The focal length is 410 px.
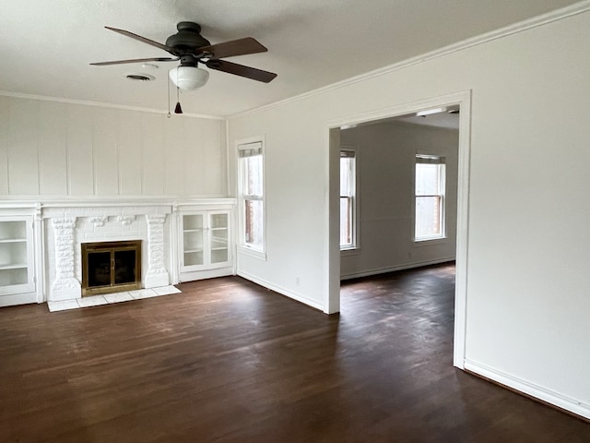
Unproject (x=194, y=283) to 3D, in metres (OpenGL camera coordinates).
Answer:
(-1.56, -0.96, -6.33)

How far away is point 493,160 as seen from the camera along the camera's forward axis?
10.1ft

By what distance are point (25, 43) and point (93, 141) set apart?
253cm

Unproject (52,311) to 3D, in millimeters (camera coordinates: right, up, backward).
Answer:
(-2892, -1070, -4883)

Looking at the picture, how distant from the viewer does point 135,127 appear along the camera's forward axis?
6.00 metres

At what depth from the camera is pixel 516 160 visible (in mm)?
2934

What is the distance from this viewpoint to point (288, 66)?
12.7 ft

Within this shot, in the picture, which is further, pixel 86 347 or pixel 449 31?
pixel 86 347

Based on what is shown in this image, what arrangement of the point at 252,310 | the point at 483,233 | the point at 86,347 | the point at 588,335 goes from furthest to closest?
the point at 252,310
the point at 86,347
the point at 483,233
the point at 588,335

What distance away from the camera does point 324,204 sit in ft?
15.6

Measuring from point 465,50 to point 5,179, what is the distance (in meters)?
5.40

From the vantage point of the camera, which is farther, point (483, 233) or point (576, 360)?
point (483, 233)

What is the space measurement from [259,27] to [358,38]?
2.53 ft

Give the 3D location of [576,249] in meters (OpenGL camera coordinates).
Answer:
(1.82, -0.18, -2.65)

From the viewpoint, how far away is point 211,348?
3824mm

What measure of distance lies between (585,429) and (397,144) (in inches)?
208

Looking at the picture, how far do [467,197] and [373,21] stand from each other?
150 centimetres

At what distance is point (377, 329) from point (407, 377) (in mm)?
1053

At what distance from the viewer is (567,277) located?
2.70 m

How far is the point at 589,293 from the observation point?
260 cm

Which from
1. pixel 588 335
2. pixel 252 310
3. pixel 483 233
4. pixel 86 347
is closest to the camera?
pixel 588 335

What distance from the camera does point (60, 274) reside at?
5.34 metres

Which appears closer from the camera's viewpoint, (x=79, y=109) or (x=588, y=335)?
(x=588, y=335)
